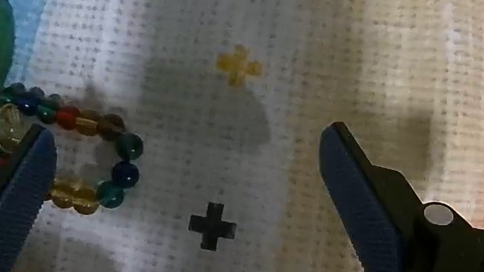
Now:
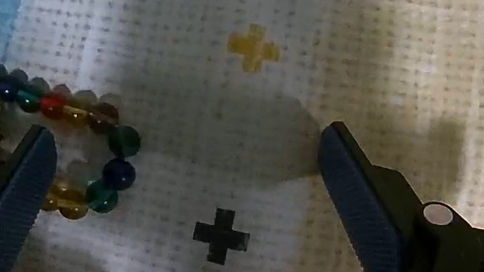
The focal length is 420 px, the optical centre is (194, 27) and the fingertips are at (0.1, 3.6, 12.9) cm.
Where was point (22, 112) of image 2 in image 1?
[40, 124]
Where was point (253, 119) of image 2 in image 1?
[239, 126]
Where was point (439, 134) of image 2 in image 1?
[405, 139]
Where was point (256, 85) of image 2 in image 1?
[242, 97]
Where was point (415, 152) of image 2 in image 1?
[384, 155]
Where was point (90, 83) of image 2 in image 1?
[99, 98]
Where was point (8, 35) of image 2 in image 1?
[27, 57]
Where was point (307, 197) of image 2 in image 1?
[287, 192]
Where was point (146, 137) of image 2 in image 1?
[148, 143]
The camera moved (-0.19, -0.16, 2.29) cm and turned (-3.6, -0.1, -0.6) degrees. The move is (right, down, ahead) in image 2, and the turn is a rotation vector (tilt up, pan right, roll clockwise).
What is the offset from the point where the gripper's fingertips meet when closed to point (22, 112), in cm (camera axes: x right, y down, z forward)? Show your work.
In image 1: (40, 124)
Lens distortion: large, but it mostly cancels out here
Without the rotation = (40, 124) rotated by (3.6, 0.1, 0.6) degrees = (42, 95)
Shift in x = 42 − 22 = 20 px
Pixels from centre = 42 − 194 = -152 px
Depth = (focal length × move right − pixels from centre × move ahead) / shift = (420 × (-0.19) − (-152) × 2.29) / 20 = (-79.8 − (-348.08)) / 20 = 268.28 / 20 = 13.4 cm
Right of the camera ≈ -5.9 cm
Down from the camera ≈ 2.9 cm
Offset = (right, down, depth) − fingertips = (-5.9, 2.9, 13.4) − (0.1, 3.6, 12.9) = (-6.0, -0.7, 0.5) cm
If I closed now, would that point be between the fingertips? no
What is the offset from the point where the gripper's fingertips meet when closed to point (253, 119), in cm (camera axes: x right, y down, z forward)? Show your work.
In image 1: (239, 126)
Lens distortion: small
Without the rotation = (239, 126) rotated by (3.6, 0.1, 0.6) degrees = (238, 99)
Shift in y = 99 − 119 = -20 px
Pixels from centre = 99 − 27 = 72 px
Depth = (focal length × move down − pixels from centre × move ahead) / shift = (420 × (-0.16) − 72 × 2.29) / (-20) = (-67.2 − 164.88) / (-20) = -232.08 / (-20) = 11.6 cm
Right of the camera = (x − centre x) × depth / focal length = (253 − 194) × 11.6 / 420 = 1.6 cm
Down from the camera = (y − centre y) × depth / focal length = (119 − 27) × 11.6 / 420 = 2.5 cm
Offset = (right, down, depth) − fingertips = (1.6, 2.5, 11.6) − (0.1, 3.6, 12.9) = (1.5, -1.1, -1.3) cm
If I closed now, would that point be between the fingertips? maybe
